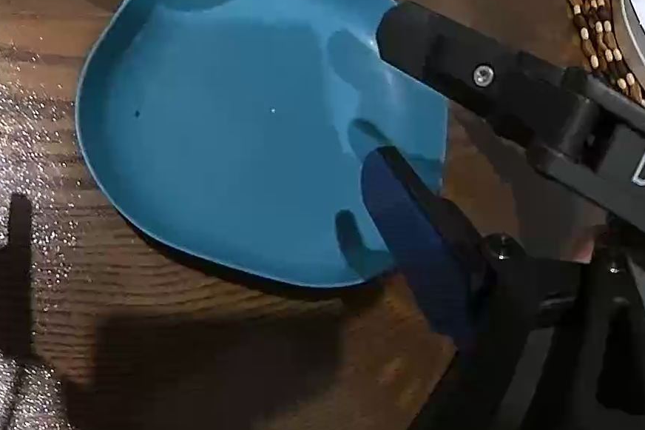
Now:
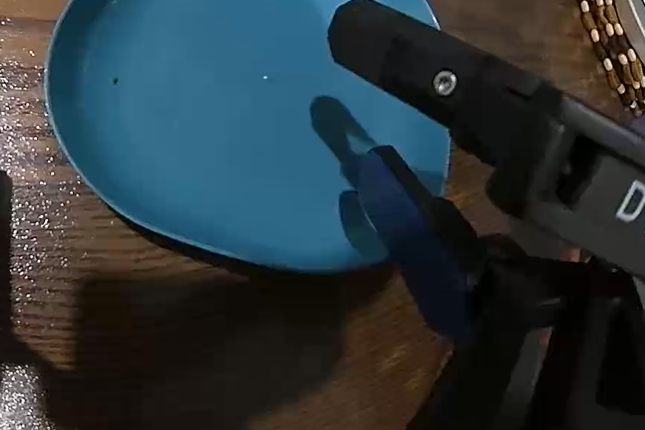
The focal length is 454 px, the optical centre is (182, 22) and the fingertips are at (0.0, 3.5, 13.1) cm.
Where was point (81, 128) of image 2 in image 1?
[109, 156]
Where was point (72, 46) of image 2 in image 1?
[100, 82]
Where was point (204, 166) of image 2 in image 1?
[219, 191]
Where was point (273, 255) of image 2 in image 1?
[280, 270]
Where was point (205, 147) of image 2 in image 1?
[221, 173]
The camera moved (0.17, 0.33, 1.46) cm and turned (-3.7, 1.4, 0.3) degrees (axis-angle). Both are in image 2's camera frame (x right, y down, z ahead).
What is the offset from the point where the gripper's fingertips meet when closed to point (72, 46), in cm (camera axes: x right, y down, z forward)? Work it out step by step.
Same point in image 1: (100, 82)
Lens distortion: too large to triangulate
Depth ≈ 12.8 cm
Right of the camera = (x - centre x) · depth / focal length = (72 - 182) · 12.8 / 454 = -3.1 cm
Down from the camera = (y - centre y) · depth / focal length = (46 - 22) · 12.8 / 454 = 0.7 cm
From the fingertips = (right, down, depth) - fingertips = (-3.1, 0.7, 12.8) - (0.0, 3.5, 13.1) = (-3.1, -2.8, -0.3) cm
Between the fingers? no
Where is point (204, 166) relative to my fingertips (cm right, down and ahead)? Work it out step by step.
Same point in image 1: (219, 191)
Lens distortion: small
Corrected for the turn = (219, 191) rotated by (3.7, -1.4, -0.3) degrees = (208, 158)
Disparity in y = 158 - 166 = -8 px, too small to triangulate
Depth ≈ 13.3 cm
Right of the camera ≈ 0.7 cm
Down from the camera ≈ 4.4 cm
From the fingertips = (right, down, depth) - fingertips = (0.7, 4.4, 13.3) - (0.0, 3.5, 13.1) = (0.7, 0.9, 0.2) cm
Between the fingers? yes
